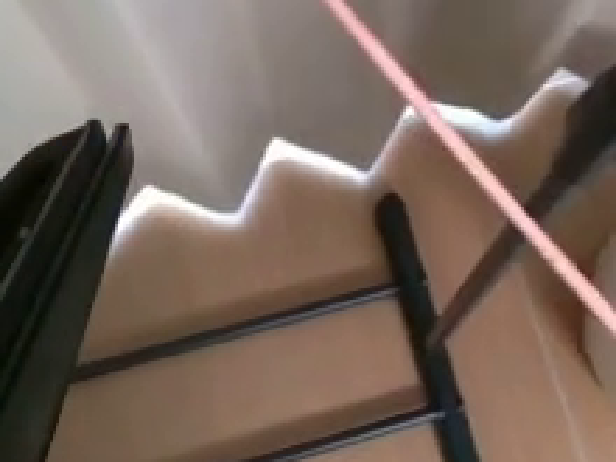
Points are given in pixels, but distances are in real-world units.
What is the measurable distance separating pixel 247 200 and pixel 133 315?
205mm

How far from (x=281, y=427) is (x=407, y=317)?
203 millimetres

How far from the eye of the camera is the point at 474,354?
1.15m

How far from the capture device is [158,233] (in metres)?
1.20

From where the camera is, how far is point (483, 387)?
113.6 centimetres

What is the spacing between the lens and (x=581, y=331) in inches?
45.37

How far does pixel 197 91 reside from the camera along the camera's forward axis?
85.3 centimetres

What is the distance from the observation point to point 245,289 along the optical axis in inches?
46.35

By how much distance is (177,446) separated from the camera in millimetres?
1122

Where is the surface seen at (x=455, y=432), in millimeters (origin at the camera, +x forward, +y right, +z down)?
(1098, 178, 240)

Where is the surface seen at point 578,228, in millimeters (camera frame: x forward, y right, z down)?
(1198, 361, -4)

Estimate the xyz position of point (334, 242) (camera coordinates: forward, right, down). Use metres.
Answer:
(1.193, 0.036, 0.013)

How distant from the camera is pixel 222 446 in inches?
44.11

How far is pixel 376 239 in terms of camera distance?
119.4 cm
